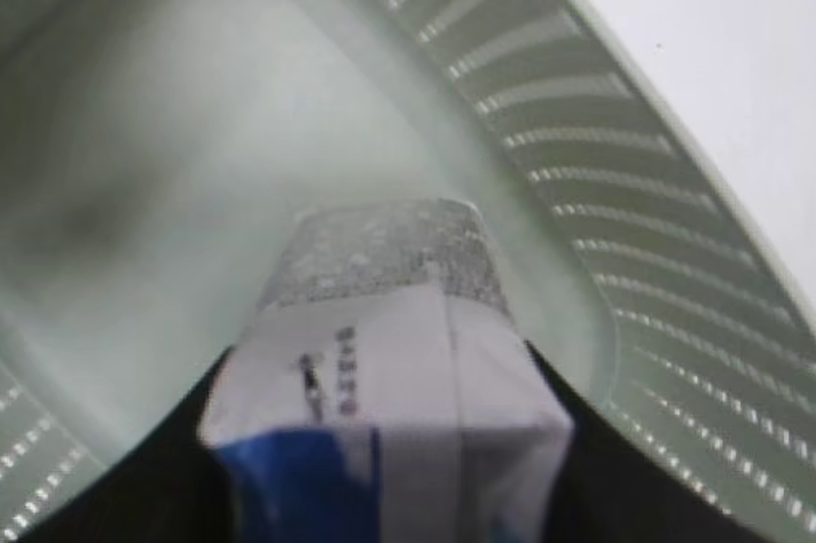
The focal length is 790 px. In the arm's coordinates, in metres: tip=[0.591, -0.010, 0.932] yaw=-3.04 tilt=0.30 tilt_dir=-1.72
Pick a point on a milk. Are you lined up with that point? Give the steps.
Milk: at (384, 432)
Going straight down, the gripper lands at: (379, 409)
Error right in the image ≈ -0.003 m
Error up in the image ≈ 0.010 m (as if seen from straight overhead; perspective puts the point's pixel below the landing spot)
Image right, in the arm's axes = (cos(yaw), sin(yaw)) = (cos(-3.04), sin(-3.04)) = (-0.995, -0.101)
Image up, in the arm's axes = (-sin(yaw), cos(yaw)) = (0.101, -0.995)
Move = error right × image right + error up × image up = -0.003 × (-0.995, -0.101) + 0.010 × (0.101, -0.995) = (0.004, -0.010) m
New position = tip + move = (0.591, -0.010) + (0.004, -0.010) = (0.595, -0.020) m
Length of the move = √(0.004² + (-0.010)²) = 0.011 m
Lined up (within 0.02 m)? 0.011 < 0.02, so yes
